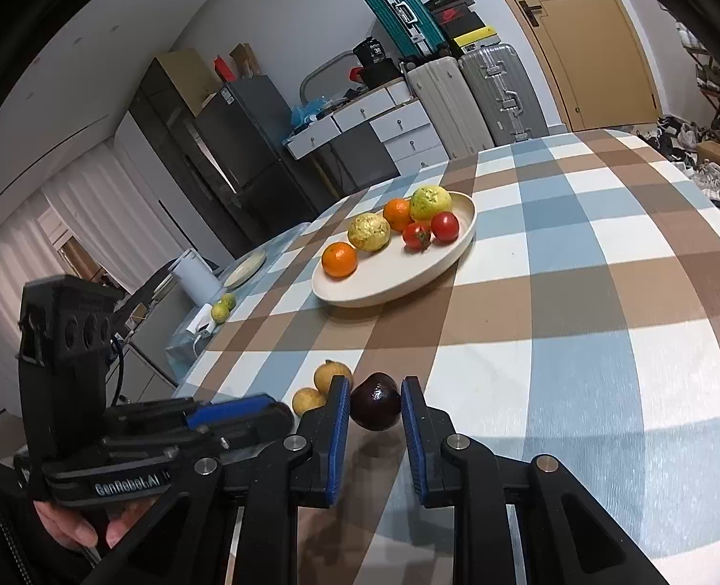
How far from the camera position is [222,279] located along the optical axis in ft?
4.074

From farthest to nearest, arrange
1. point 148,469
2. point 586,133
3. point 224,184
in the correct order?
point 224,184
point 586,133
point 148,469

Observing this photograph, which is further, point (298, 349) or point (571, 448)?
point (298, 349)

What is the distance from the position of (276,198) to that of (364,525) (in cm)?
239.6

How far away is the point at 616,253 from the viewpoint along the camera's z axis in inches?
6.35

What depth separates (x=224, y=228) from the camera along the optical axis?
2782 millimetres

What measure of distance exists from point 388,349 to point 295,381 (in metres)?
0.093

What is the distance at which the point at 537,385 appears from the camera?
5.32 inches

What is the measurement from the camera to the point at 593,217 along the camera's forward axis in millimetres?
204

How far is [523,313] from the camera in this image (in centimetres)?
17.8

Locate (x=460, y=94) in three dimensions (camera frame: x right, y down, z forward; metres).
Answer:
(0.548, -1.137, 1.327)

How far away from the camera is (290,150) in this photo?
1.899 metres

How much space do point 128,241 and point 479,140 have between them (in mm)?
3596

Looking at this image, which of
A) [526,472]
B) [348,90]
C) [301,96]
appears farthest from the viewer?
[301,96]

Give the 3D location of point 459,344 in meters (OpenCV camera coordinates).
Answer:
(0.067, 0.034, 0.190)

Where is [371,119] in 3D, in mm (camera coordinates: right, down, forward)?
(62, -1094, 1633)

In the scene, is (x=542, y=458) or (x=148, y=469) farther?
(x=148, y=469)

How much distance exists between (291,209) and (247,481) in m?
2.372

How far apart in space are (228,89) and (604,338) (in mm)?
2420

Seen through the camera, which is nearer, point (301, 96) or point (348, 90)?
point (348, 90)

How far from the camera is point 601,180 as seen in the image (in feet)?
0.774

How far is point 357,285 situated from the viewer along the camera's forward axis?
0.321m

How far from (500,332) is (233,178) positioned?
2.600 metres
